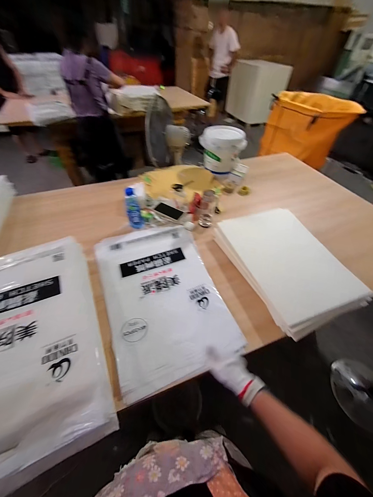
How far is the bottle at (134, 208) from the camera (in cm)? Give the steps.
Opposite edges: (128, 186), (138, 229)
Real span across the line of sight ≈ 20.7 cm
Span in pixels = sqrt((138 - 128)^2 + (229 - 186)^2) = 44 px
Focal length ≈ 190 px
Depth = focal length * real span / span in pixels = 190 * 20.7 / 44 = 89.4 cm
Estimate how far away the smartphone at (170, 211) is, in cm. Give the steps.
Opposite edges: (155, 205), (181, 217)
Real span across the line of sight ≈ 14.8 cm
Span in pixels = sqrt((181 - 155)^2 + (217 - 205)^2) = 29 px
Depth = focal length * real span / span in pixels = 190 * 14.8 / 29 = 97.0 cm
